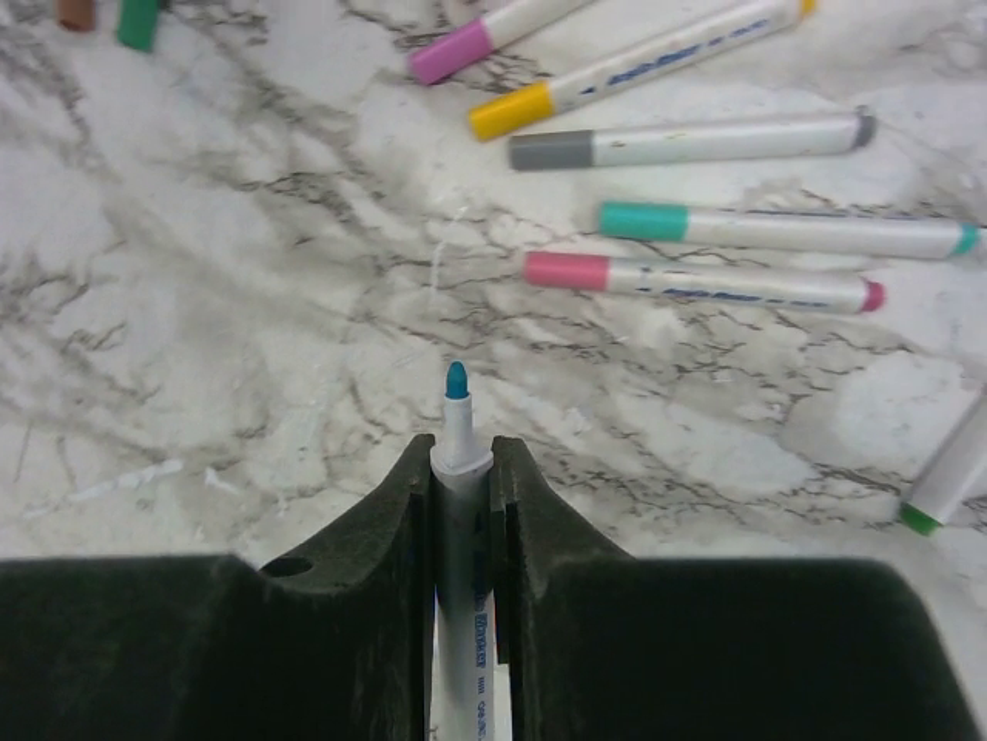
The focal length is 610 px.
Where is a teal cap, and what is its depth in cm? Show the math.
Pixel: (663, 223)
Endpoints: (600, 220), (686, 223)
Size in pixels = √((686 - 600)² + (223 - 220)²) = 86 px
Real size ≈ 3.0 cm
Distance = focal length × real size / size in pixels = 610 × 3.0 / 86 = 21.3 cm
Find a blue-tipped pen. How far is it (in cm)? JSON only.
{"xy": [457, 385], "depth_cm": 12.5}
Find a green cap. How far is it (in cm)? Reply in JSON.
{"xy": [142, 30], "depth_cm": 24.2}
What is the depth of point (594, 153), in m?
0.214
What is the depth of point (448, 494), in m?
0.116
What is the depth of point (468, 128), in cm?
23.0
